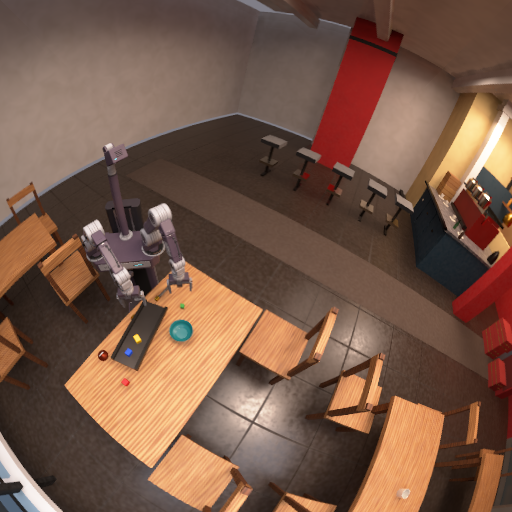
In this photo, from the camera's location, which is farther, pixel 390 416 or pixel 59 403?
pixel 59 403

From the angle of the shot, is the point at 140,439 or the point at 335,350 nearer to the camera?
the point at 140,439

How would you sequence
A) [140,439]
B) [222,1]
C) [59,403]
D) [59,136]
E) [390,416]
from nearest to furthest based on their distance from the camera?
[140,439] → [390,416] → [59,403] → [59,136] → [222,1]

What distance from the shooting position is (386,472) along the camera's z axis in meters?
0.826

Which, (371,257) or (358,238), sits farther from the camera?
(358,238)

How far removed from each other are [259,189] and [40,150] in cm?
427.1

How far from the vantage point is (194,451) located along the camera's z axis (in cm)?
104.5

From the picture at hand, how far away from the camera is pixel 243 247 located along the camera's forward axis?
9.696 feet

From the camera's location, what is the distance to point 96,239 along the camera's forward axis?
2.687ft

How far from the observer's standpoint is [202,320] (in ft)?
4.551

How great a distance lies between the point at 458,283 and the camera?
10.407 feet

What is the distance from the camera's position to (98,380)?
0.958 meters

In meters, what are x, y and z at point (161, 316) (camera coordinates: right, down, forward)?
(-0.565, 0.362, 1.244)

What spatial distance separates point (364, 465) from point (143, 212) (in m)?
4.187

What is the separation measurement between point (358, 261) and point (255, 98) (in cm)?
699.6

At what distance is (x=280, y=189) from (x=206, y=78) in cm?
446.1

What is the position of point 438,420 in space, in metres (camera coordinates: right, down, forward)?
(1.503, 1.355, 1.074)

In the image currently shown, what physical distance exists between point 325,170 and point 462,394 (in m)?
5.567

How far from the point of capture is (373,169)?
5.938 m

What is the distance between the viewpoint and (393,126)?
15.822ft

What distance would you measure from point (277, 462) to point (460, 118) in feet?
22.986

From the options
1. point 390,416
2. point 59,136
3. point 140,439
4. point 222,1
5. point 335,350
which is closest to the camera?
point 140,439

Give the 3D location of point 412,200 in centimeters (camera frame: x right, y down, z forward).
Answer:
(425.4, -150.9, 502.5)
